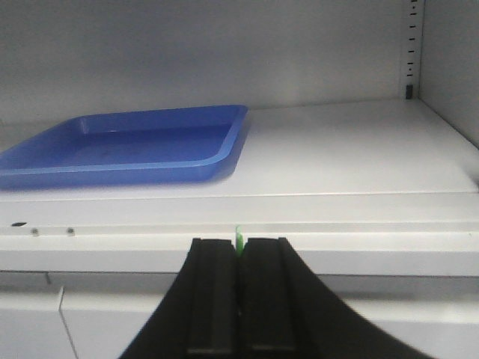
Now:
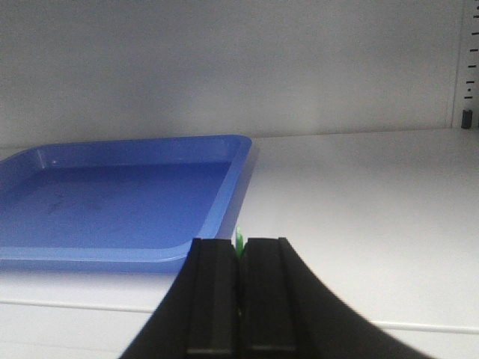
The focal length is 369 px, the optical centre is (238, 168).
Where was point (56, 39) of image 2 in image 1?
[91, 33]
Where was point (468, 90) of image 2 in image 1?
[409, 69]
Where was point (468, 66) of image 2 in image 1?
[408, 51]
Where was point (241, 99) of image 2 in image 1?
[237, 79]
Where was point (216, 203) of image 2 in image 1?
[224, 139]
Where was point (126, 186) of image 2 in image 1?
[154, 141]
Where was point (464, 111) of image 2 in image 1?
[407, 86]
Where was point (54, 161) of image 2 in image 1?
[94, 128]
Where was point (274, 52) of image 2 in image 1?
[263, 42]
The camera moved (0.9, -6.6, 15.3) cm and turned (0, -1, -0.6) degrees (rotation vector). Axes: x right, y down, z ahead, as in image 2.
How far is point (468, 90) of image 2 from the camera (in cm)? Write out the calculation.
In image 1: (409, 69)
Lens distortion: small
With the camera's turn undone = (409, 69) rotated by (0, 1, 0.6) degrees = (418, 70)
Parallax in x = 418 − 468 = -50 px
Pixels from centre = 418 − 238 = 180 px
Depth = (focal length × move right − pixels from centre × move ahead) ÷ parallax = (369 × 0.9 − 180 × 15.3) ÷ (-50) = (332.1 − 2754) ÷ (-50) = -2421.9 ÷ (-50) = 48.4 cm
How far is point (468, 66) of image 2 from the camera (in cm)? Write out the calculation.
In image 1: (408, 51)
Lens distortion: small
With the camera's turn undone = (408, 51) rotated by (0, 1, 0.6) degrees = (417, 52)
Parallax in x = 417 − 468 = -51 px
Pixels from centre = 417 − 238 = 179 px
Depth = (focal length × move right − pixels from centre × move ahead) ÷ parallax = (369 × 0.9 − 179 × 15.3) ÷ (-51) = (332.1 − 2738.7) ÷ (-51) = -2406.6 ÷ (-51) = 47.2 cm
